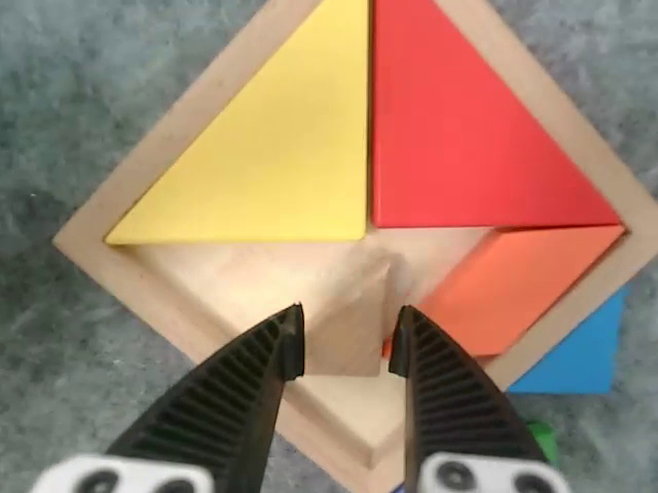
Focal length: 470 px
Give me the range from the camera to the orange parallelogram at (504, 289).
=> 13.0 cm
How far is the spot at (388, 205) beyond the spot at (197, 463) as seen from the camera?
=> 4.7 cm
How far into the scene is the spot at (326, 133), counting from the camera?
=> 12.0 cm
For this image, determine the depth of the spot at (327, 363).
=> 13.6 cm
